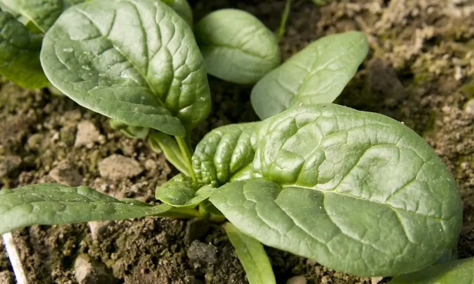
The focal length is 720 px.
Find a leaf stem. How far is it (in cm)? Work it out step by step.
Location: (186, 155)
Edge pixels: (181, 137), (195, 181)
Span in the image = √((195 - 181)² + (181 - 137)²) = 46 px
Physical span ≈ 1.5 cm
Depth = focal length · physical span / span in the image = 720 · 1.5 / 46 = 23.5 cm
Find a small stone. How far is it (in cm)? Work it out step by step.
Location: (119, 167)
Edge pixels: (98, 166), (142, 168)
Span in the image = √((142 - 98)² + (168 - 166)²) = 44 px
Physical span ≈ 1.5 cm
Depth = focal length · physical span / span in the image = 720 · 1.5 / 44 = 24.5 cm
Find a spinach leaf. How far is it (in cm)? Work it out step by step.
Location: (346, 192)
Edge pixels: (215, 158), (461, 215)
Span in the image = √((461 - 215)² + (215 - 158)²) = 253 px
Physical span ≈ 6.5 cm
Depth = focal length · physical span / span in the image = 720 · 6.5 / 253 = 18.5 cm
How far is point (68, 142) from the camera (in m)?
0.251
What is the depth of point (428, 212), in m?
0.181
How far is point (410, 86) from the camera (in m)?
0.262
